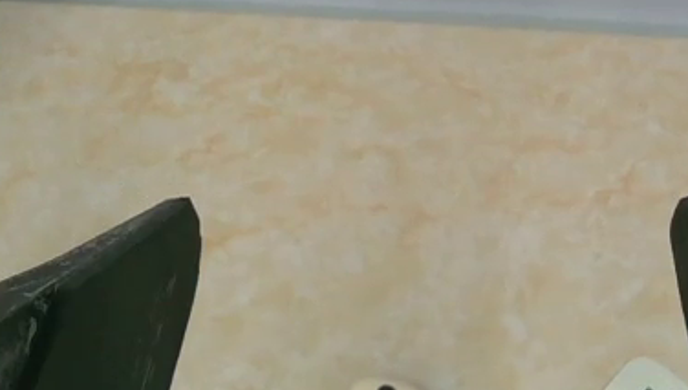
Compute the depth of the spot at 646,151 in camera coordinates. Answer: Around 0.612 metres.
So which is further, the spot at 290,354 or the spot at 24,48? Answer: The more distant is the spot at 24,48.
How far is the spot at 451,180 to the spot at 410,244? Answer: It comes to 0.065 metres.
